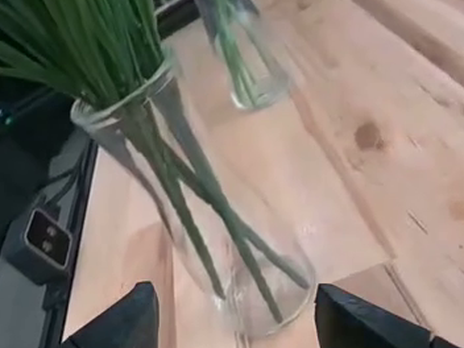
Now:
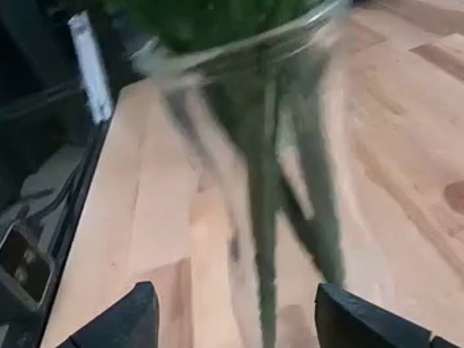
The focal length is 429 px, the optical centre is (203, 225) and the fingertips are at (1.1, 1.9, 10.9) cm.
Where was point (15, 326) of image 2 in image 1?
[50, 284]
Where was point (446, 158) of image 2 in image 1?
[361, 104]
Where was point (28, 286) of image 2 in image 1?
[54, 255]
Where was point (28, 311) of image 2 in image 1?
[58, 270]
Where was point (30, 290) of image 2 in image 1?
[56, 257]
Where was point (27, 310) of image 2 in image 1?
[56, 269]
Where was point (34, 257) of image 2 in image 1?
[56, 231]
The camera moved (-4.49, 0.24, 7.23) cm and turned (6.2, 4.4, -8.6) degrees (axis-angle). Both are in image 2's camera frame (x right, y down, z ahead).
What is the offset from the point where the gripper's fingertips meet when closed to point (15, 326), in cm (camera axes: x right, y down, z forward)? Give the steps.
Same point in image 1: (50, 284)
Lens distortion: small
With the camera's turn undone = (50, 284) rotated by (-6.2, -4.4, 8.6) degrees = (-3, 307)
Disparity in y = 307 - 326 = -19 px
Pixels from centre = 307 - 225 = 82 px
Depth = (focal length * move down - pixels from centre * move ahead) / disparity = (429 * 0.24 - 82 * 7.23) / (-19) = (102.96 - 592.86) / (-19) = -489.9 / (-19) = 25.8 cm
Right of the camera = (x - centre x) * depth / focal length = (15 - 203) * 25.8 / 429 = -11.3 cm
Down from the camera = (y - centre y) * depth / focal length = (326 - 225) * 25.8 / 429 = 6.1 cm
Offset = (right, down, depth) - fingertips = (-11.3, 6.1, 25.8) - (1.1, 1.9, 10.9) = (-12.4, 4.2, 14.9) cm
Between the fingers? no
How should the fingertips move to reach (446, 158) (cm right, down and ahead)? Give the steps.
Same point in image 1: (361, 104)
Lens distortion: small
With the camera's turn undone = (361, 104) rotated by (-6.2, -4.4, 8.6) degrees = (334, 176)
Disparity in x = 334 - 446 = -112 px
Pixels from centre = 334 - 203 = 131 px
Depth = (focal length * move right - pixels from centre * move ahead) / disparity = (429 * (-4.49) - 131 * 7.23) / (-112) = (-1926.21 - 947.13) / (-112) = -2873.34 / (-112) = 25.7 cm
Right of the camera = (x - centre x) * depth / focal length = (446 - 203) * 25.7 / 429 = 14.6 cm
Down from the camera = (y - centre y) * depth / focal length = (158 - 225) * 25.7 / 429 = -4.0 cm
Offset = (right, down, depth) - fingertips = (14.6, -4.0, 25.7) - (1.1, 1.9, 10.9) = (13.5, -5.9, 14.8) cm
Between the fingers? no
